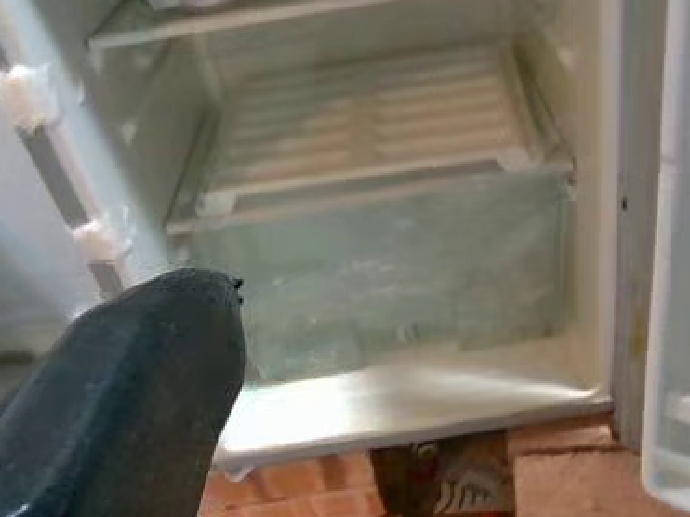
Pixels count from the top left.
Query: Report the depth value at pixel column 222, row 309. No need to be exact.
Result: about 10 cm
Query: the depth at pixel column 480, row 320? No need to be exact.
Result: about 80 cm
Query: Is the separation between pixel column 436, row 93 and the camera under 100 cm?
Result: yes
Query: How far is pixel column 616, row 272 from me, looking through this camera? No need to be exact.
Result: about 60 cm
Query: Depth to pixel column 278, row 378, please. No need to be exact.
Result: about 84 cm
Query: Distance of pixel column 491, row 64 from the lens? No need to be exact.
Result: about 80 cm
Query: how far between pixel column 222, row 309 and pixel column 449, row 281
No need to be exact.
Result: about 69 cm
